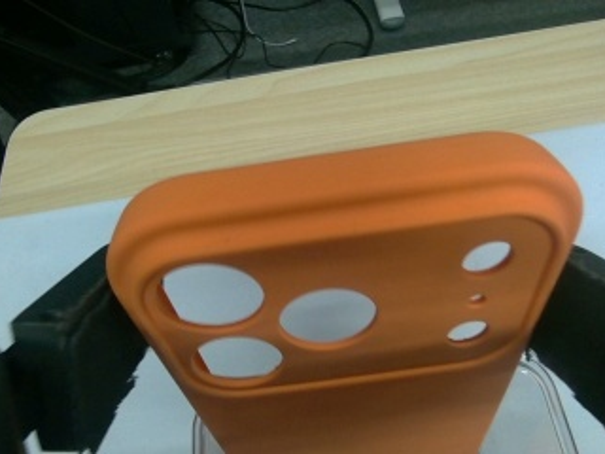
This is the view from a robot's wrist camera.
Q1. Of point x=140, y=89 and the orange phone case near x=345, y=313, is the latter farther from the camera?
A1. No.

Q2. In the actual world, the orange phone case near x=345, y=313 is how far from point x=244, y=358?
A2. 52 millimeters.

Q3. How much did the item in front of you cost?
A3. I can't tell from the picture.

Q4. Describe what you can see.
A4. An orange phone case with camera cutouts is between two dark gripper jaws, above a light wood table with a white surface on it, and there are dark cables in the background.

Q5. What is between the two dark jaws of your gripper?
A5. An orange phone case is between the jaws.

